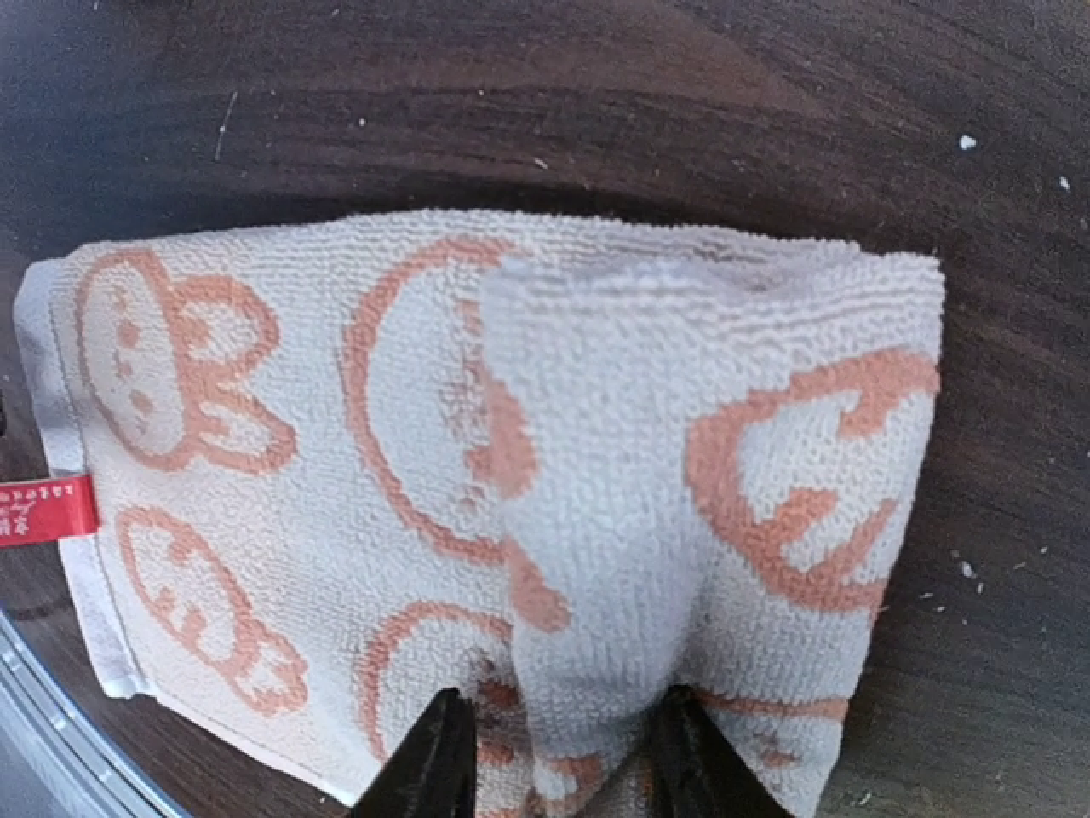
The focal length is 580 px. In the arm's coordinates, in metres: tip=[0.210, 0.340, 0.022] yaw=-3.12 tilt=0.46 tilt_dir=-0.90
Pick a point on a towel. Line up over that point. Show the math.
Towel: at (550, 467)
Going straight down, the gripper lands at: (562, 715)
Gap right in the picture ≈ 0.007 m (measured in the arm's xy plane; from this camera angle, the point appears left of the landing spot)
Gap up in the picture ≈ 0.049 m
Picture right, in the arm's axes = (cos(yaw), sin(yaw)) = (cos(-3.12), sin(-3.12)) = (-1.000, -0.022)
Picture up, in the arm's axes = (-sin(yaw), cos(yaw)) = (0.022, -1.000)
Move = gap right · picture right + gap up · picture up = 0.007 · (-1.000, -0.022) + 0.049 · (0.022, -1.000) = (-0.006, -0.049) m
New position = tip + move = (0.210, 0.340) + (-0.006, -0.049) = (0.204, 0.291) m
Distance to move = √((-0.006)² + (-0.049)²) = 0.049 m
Lined up before the move (within 0.02 m)? 0.049 ≥ 0.02, so no
